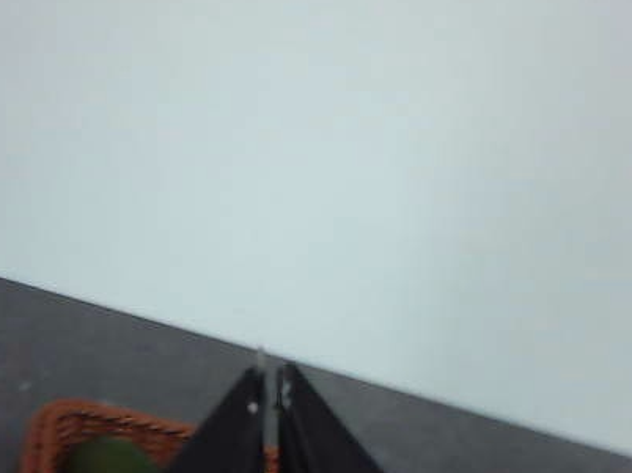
**Question:** What is the depth value of pixel column 631, row 197 in m? No need to be exact.
**Answer:** That's 0.88 m.

**Question:** What is the depth value of pixel column 293, row 77 in m? No need to be exact.
**Answer:** That's 0.73 m.

**Question:** What is the depth value of pixel column 524, row 448 in m? No need to be exact.
**Answer:** That's 0.88 m.

**Question:** What is the depth value of pixel column 165, row 35 in m? No need to be exact.
**Answer:** That's 0.68 m.

**Question:** What is the depth value of pixel column 85, row 146 in m? No need to be exact.
**Answer:** That's 0.69 m.

**Question:** What is the depth value of pixel column 137, row 11 in m? No need to be exact.
**Answer:** That's 0.66 m.

**Question:** How far does the camera sit from pixel column 159, row 374 in m? No need to be exact.
**Answer:** Roughly 0.66 m from the viewpoint.

**Question:** Quick check: how far is pixel column 85, row 146 from pixel column 159, row 374 in m? No need to be exact.
**Answer:** Close to 0.23 m.

